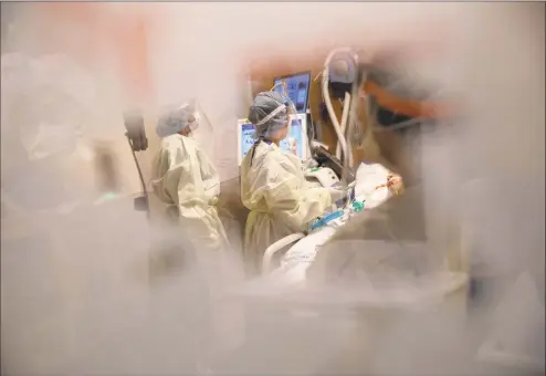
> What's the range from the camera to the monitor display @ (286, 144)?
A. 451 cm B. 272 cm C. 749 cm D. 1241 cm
A.
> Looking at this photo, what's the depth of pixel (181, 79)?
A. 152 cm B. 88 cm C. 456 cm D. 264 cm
C.
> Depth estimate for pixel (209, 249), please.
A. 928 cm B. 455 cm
B.
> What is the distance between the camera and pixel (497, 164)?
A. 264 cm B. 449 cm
B.
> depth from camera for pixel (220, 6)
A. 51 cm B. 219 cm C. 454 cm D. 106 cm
C.
